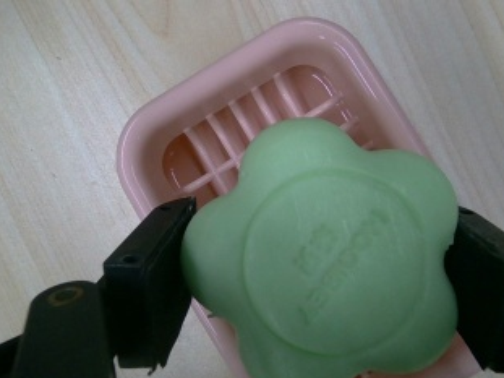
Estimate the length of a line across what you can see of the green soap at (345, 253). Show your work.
True size ≈ 5.7 cm
Edges: (182, 253), (443, 253)
Size in the image = 443 − 182 = 261 px
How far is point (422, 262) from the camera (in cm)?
7.2
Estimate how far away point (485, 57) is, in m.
0.133
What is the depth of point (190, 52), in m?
0.138
